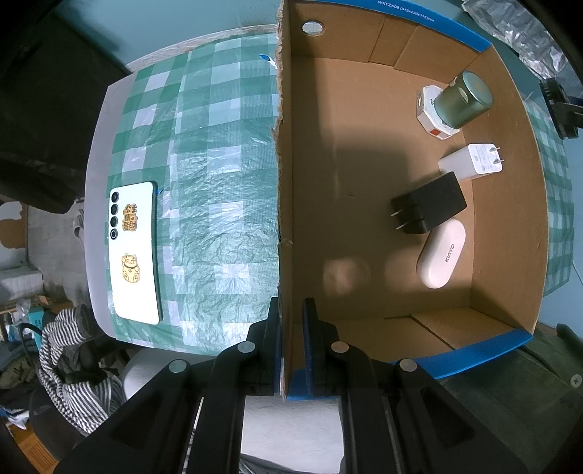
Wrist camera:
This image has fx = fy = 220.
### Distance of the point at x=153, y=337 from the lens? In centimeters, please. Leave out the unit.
21.3

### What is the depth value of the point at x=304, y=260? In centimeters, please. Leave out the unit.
20.2

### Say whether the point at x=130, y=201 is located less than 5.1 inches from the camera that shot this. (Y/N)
N.

